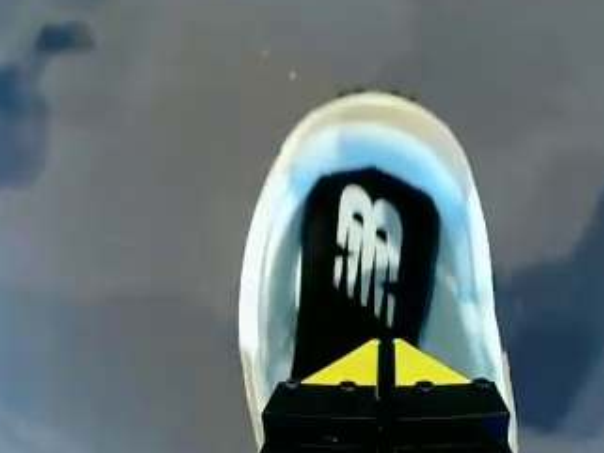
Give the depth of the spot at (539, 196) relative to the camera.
194 millimetres.
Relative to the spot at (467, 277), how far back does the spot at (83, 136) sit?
115 millimetres.
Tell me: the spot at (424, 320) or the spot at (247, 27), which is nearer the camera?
The spot at (424, 320).
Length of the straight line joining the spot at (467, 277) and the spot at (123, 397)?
239 millimetres.
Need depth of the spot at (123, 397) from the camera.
238 millimetres.
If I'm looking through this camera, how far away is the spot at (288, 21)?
213 millimetres.
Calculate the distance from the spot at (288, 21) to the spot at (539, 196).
179 millimetres.
